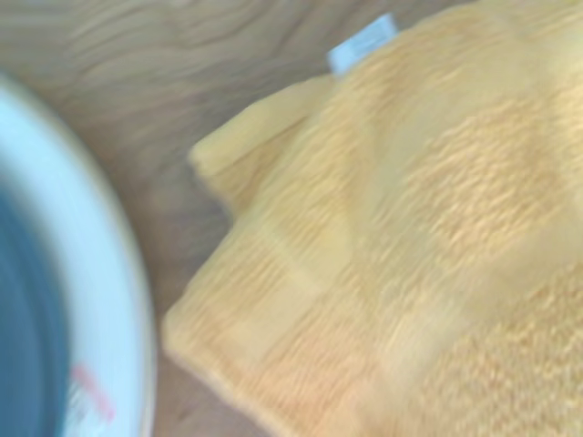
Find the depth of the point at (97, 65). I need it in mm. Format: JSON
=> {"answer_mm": 236}
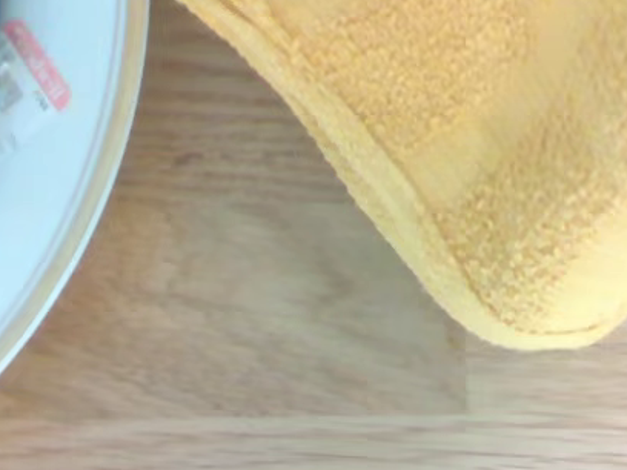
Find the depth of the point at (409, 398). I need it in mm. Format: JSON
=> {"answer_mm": 213}
